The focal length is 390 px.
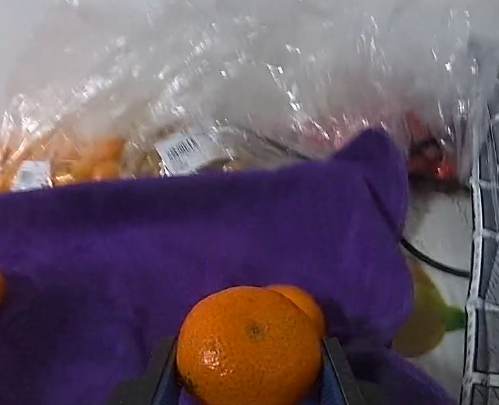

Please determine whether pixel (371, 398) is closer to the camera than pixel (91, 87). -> Yes
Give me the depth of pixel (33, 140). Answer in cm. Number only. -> 35.2
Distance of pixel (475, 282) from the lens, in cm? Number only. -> 17.0
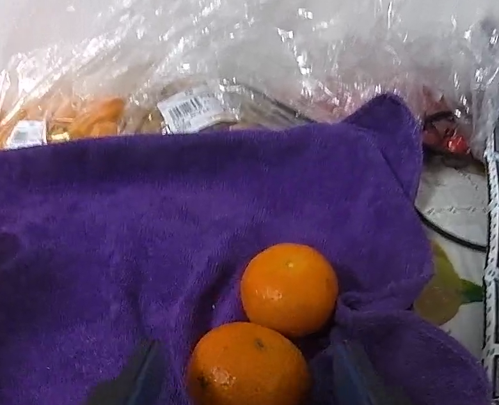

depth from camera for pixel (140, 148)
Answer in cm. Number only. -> 25.1
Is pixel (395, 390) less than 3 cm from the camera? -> No
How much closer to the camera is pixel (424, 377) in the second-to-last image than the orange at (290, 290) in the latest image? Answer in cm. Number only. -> 3.0
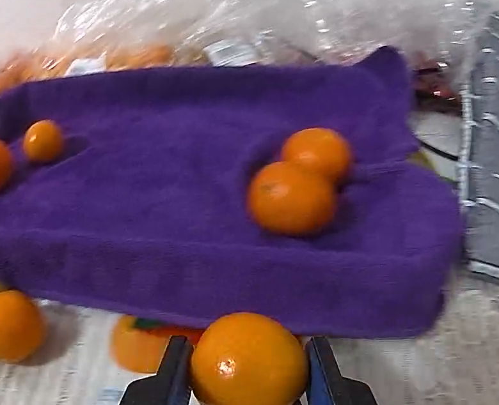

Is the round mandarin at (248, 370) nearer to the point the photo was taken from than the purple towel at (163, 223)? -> Yes
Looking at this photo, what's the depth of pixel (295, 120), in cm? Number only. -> 29.4
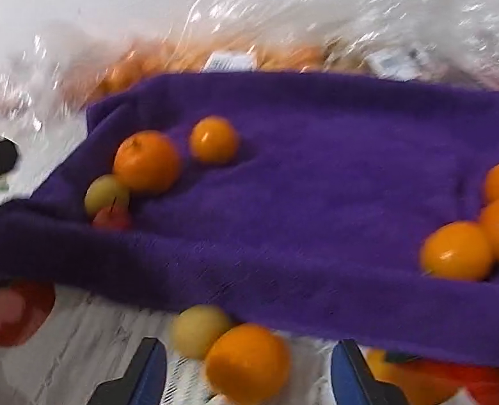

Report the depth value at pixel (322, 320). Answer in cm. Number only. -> 15.4
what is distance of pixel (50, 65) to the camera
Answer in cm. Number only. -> 36.2
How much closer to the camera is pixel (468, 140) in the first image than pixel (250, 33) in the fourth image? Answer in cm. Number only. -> 16.8
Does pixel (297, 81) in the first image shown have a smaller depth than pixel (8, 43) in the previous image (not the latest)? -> Yes
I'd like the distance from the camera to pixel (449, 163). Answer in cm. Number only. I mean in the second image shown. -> 26.5
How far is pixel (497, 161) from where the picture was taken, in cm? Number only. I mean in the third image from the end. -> 19.4
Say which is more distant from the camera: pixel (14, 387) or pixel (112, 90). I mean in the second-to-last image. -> pixel (112, 90)
